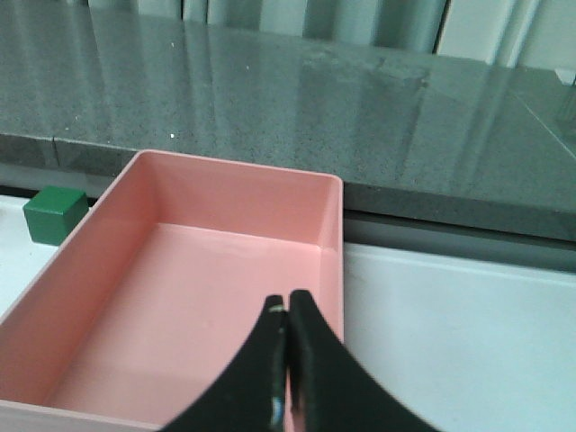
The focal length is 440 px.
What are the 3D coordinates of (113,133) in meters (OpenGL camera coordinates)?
(-0.215, 0.091, -0.561)

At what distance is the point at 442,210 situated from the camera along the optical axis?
0.537 m

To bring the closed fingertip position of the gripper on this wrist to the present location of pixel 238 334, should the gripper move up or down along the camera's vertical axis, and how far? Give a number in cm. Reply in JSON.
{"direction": "down", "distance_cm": 9.4}

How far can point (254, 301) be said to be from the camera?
471 millimetres

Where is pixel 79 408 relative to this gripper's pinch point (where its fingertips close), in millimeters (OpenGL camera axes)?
(-167, -130, -240)

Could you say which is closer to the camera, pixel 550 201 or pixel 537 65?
pixel 550 201

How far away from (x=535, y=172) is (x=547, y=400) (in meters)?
0.308

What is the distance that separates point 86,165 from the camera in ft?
1.801

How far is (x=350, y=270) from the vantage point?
1.764 feet

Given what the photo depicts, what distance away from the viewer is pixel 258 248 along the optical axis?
0.543 meters

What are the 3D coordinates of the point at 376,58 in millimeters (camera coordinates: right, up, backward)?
(203, 327, -988)

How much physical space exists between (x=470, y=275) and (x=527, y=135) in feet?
0.971

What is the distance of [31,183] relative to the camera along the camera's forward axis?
0.579 m

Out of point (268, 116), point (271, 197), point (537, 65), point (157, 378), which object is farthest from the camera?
point (537, 65)

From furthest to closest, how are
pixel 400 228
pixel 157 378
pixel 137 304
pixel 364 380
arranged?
pixel 400 228 > pixel 137 304 > pixel 157 378 > pixel 364 380

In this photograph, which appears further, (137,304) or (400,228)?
(400,228)

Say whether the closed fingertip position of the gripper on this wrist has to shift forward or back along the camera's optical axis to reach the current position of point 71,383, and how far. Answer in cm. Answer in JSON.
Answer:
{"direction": "forward", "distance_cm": 25.7}

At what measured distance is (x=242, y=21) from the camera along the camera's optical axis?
107.4 cm

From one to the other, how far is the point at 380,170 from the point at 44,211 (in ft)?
1.298

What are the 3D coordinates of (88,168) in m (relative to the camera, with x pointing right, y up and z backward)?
(-0.243, 0.046, -0.552)

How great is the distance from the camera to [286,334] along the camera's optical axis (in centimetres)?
9.2

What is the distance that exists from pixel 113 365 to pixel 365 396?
0.377 metres

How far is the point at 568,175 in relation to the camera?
603 millimetres

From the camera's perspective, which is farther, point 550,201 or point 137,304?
point 550,201

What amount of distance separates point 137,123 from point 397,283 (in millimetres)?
392

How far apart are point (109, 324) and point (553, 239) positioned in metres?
0.526

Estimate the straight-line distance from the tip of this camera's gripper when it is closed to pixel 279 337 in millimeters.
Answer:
28
